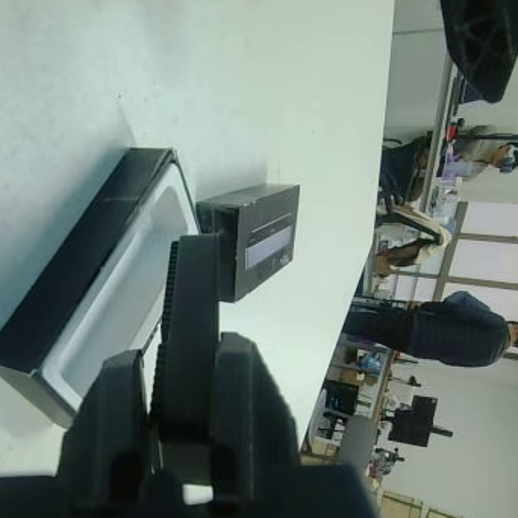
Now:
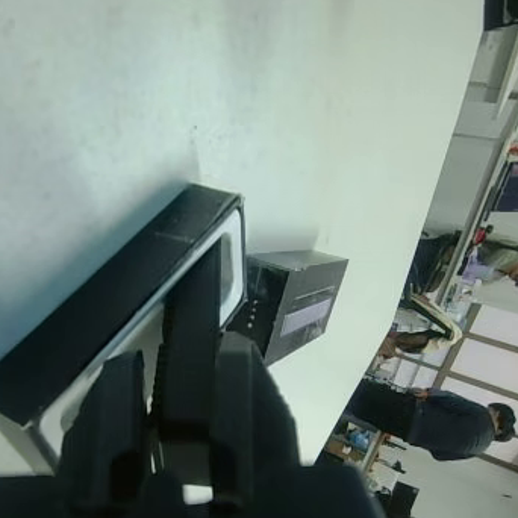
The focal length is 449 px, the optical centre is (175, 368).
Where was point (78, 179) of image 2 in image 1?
[28, 166]
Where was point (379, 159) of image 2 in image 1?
[315, 81]
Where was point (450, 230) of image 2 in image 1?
[421, 133]
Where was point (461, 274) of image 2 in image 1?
[440, 175]
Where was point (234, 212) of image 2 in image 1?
[170, 165]
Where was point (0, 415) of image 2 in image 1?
[10, 370]
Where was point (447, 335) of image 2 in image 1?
[437, 240]
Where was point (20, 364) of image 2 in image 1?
[18, 328]
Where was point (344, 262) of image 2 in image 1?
[296, 188]
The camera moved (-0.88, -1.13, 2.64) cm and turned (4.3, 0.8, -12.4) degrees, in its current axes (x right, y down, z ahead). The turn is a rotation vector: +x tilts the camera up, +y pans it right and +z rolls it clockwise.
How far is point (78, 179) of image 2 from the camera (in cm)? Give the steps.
Match in image 1: (28, 166)
Lens distortion: small
With the camera's turn undone = (28, 166) rotated by (-4.3, -0.8, 12.4) degrees = (68, 178)
Shift in x = 68 - 78 = -10 px
Pixels from centre = 68 - 175 = -107 px
Depth = (focal length * move right - pixels from centre * move ahead) / shift = (449 * (-0.88) - (-107) * 2.64) / (-10) = (-395.12 - (-282.48)) / (-10) = -112.64 / (-10) = 11.3 cm
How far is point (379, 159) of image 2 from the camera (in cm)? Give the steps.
Match in image 1: (315, 81)
Lens distortion: small
With the camera's turn undone = (315, 81) rotated by (-4.3, -0.8, 12.4) degrees = (355, 161)
Shift in x = 355 - 379 = -24 px
Pixels from centre = 355 - 175 = 180 px
Depth = (focal length * move right - pixels from centre * move ahead) / shift = (449 * (-0.88) - 180 * 2.64) / (-24) = (-395.12 - 475.2) / (-24) = -870.32 / (-24) = 36.3 cm
